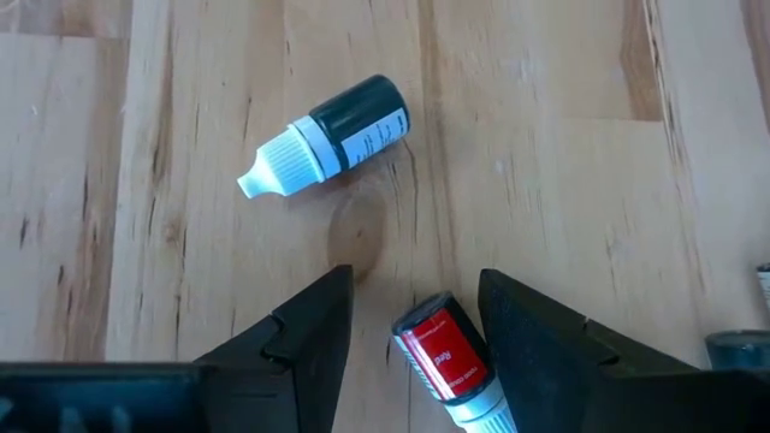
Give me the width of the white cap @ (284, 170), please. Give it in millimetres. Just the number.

14

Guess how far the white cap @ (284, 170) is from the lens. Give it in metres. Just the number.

0.100

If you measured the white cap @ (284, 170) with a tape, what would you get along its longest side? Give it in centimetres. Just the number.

2.1

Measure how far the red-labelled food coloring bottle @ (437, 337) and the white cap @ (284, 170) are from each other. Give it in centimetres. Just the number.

5.7

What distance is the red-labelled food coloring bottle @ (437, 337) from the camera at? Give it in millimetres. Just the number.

95

